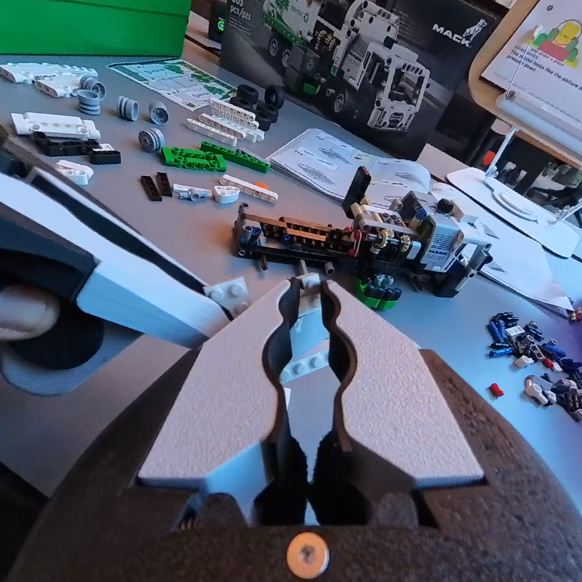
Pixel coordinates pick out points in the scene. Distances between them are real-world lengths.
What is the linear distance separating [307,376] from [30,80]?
387 mm

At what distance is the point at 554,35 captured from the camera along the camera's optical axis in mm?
441

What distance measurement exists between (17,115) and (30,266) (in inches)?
11.29

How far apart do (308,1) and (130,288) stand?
568 mm

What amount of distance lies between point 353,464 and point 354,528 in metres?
0.02

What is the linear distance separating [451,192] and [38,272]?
0.49 metres

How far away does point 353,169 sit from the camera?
45.7 cm

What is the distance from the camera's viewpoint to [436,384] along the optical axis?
3.15 inches

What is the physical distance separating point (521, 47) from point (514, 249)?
0.26 m

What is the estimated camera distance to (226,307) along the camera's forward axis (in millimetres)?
136

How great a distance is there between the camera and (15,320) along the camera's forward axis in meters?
0.10

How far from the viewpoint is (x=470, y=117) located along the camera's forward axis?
4.287 feet

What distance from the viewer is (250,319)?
0.357 feet

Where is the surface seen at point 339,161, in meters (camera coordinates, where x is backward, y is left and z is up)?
(-0.463, -0.066, 0.167)

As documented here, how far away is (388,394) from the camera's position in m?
0.08

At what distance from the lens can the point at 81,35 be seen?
1.417 ft

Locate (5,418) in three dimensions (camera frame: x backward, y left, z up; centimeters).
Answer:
(-14.9, 12.0, -5.5)

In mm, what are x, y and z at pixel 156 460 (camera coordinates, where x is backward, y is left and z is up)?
(-66, 26, -34)
